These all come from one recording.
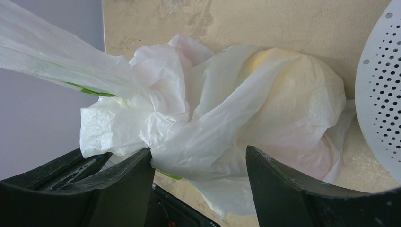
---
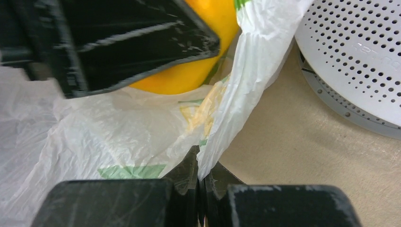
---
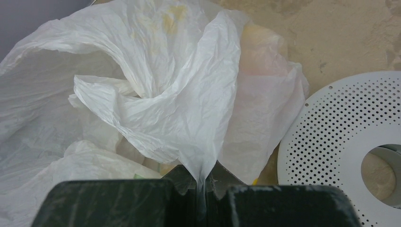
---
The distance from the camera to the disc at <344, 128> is 7.8in.
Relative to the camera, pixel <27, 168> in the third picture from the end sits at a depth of 18.8in.
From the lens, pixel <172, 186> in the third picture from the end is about 16.5in away.
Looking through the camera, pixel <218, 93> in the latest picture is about 5.0in away.
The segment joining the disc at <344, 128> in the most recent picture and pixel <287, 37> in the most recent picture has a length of 6.8in.
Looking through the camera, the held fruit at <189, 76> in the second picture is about 5.8in away.
